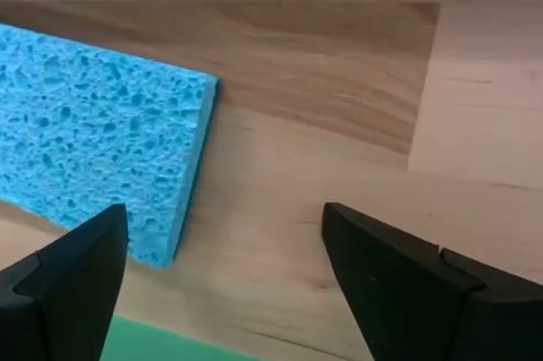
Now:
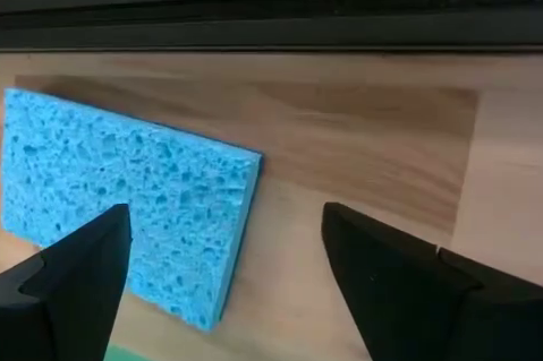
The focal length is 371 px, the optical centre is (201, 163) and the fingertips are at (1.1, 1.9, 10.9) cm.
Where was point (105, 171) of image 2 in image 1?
[48, 99]
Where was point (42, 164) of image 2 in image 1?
out of view
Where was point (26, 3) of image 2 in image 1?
out of view
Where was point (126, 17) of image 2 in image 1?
out of view
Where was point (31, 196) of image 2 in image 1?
out of view
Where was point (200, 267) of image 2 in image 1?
[151, 199]
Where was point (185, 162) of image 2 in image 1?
[135, 83]
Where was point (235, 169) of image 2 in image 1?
[190, 87]
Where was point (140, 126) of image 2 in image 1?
[85, 46]
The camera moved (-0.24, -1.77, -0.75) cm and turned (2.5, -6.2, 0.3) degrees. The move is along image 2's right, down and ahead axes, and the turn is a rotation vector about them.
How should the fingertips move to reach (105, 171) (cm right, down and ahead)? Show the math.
Same point in image 1: (48, 99)
Lens distortion: small
With the camera's turn undone = (48, 99) rotated by (-2.5, 6.2, -0.3) degrees = (94, 118)
Disparity in y = 118 − 171 = -53 px
Pixels from centre = 118 − 163 = -45 px
Depth = (focal length × move down − pixels from centre × move ahead) ÷ disparity = (371 × (-1.77) − (-45) × (-0.75)) ÷ (-53) = (-656.67 − 33.75) ÷ (-53) = -690.42 ÷ (-53) = 13.0 cm
Right of the camera = (x − centre x) × depth ÷ focal length = (105 − 201) × 13.0 ÷ 371 = -3.4 cm
Down from the camera = (y − centre y) × depth ÷ focal length = (171 − 163) × 13.0 ÷ 371 = 0.3 cm
From the fingertips = (right, down, depth) − fingertips = (-3.4, 0.3, 13.0) − (1.1, 1.9, 10.9) = (-4.5, -1.6, 2.1) cm
Between the fingers? no
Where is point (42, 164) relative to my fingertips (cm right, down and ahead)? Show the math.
Same point in image 1: out of view, so can't triangulate
Depth by eye ≈ 14.2 cm
Right of the camera = (x − centre x) × depth ÷ focal length = (42 − 201) × 14.2 ÷ 371 = -6.1 cm
Down from the camera = (y − centre y) × depth ÷ focal length = (164 − 163) × 14.2 ÷ 371 = 0.0 cm
From the fingertips = (right, down, depth) − fingertips = (-6.1, 0.0, 14.2) − (1.1, 1.9, 10.9) = (-7.2, -1.9, 3.3) cm
Between the fingers? no
